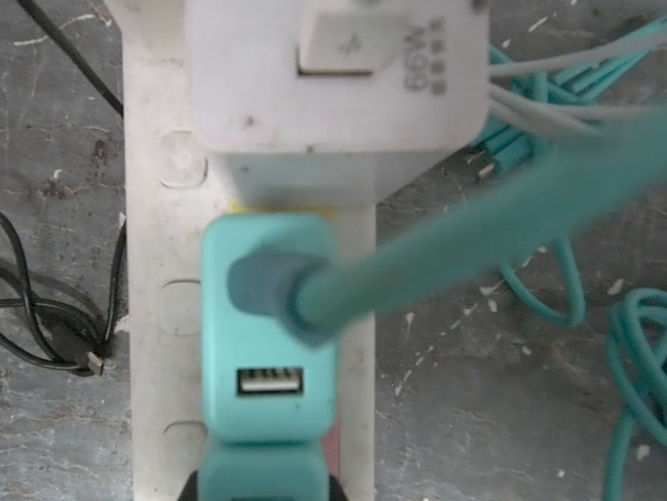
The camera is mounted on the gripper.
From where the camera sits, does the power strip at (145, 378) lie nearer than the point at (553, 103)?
Yes.
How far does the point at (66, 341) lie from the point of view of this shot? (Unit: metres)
0.121 m.
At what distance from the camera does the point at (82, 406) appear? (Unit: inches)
5.0 in.
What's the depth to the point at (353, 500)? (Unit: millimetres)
113 mm.
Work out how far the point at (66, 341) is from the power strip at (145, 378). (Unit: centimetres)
4.6 cm.
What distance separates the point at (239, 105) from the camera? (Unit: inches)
2.4 in.
